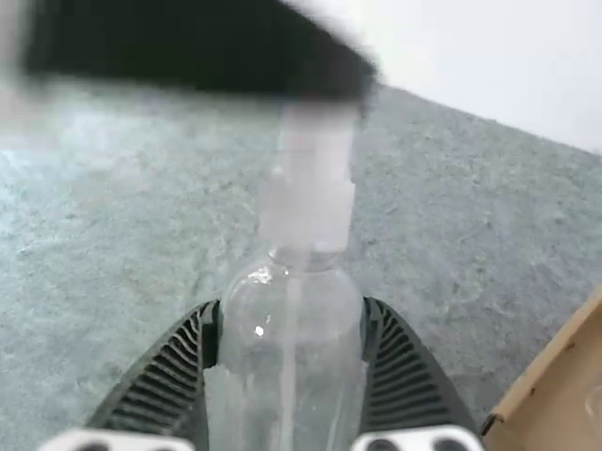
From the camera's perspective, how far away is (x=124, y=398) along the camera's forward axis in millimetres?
85

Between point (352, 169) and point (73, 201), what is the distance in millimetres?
213

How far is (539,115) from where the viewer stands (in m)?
0.399

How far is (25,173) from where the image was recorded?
0.344 m

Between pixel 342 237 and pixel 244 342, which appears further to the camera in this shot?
pixel 342 237

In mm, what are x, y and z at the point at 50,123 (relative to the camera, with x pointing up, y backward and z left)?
(94, -389, 236)

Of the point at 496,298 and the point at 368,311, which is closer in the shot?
the point at 368,311

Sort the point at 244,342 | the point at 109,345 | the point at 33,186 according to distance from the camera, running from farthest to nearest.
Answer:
the point at 33,186, the point at 109,345, the point at 244,342

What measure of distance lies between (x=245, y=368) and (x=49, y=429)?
15.6 cm

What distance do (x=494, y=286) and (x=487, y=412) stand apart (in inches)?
3.09

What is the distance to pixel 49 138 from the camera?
373 mm

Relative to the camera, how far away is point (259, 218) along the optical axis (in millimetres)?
302

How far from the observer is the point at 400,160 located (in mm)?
346

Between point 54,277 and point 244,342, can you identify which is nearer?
point 244,342

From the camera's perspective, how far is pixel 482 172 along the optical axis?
0.336 m

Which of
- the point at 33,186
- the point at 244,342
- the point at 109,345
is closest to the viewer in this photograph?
the point at 244,342

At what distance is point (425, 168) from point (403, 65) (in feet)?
0.543

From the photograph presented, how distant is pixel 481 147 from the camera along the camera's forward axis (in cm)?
36.1

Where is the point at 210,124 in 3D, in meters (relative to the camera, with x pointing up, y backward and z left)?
(0.091, -0.382, 0.089)

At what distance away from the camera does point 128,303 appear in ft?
0.854

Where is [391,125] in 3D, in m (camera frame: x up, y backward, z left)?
(0.090, -0.380, -0.074)

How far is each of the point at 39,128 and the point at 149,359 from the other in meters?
0.375

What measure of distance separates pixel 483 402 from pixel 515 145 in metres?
0.237
